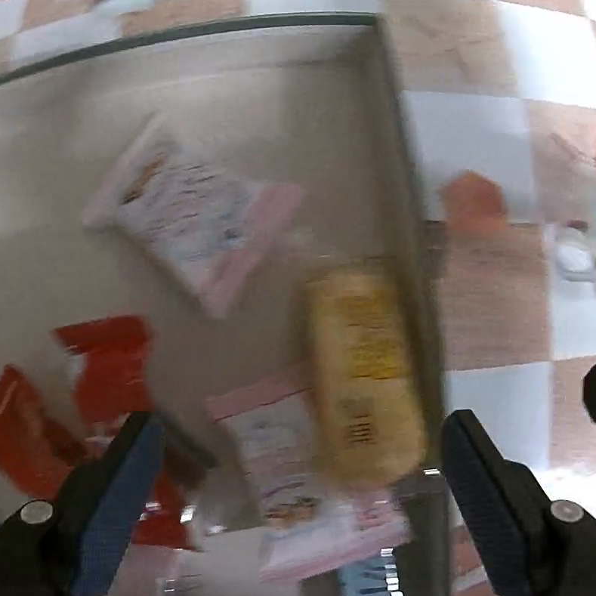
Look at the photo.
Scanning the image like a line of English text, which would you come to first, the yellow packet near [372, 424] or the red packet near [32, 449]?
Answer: the red packet
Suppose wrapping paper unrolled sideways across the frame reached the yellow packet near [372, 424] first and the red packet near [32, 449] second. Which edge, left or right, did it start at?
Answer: right
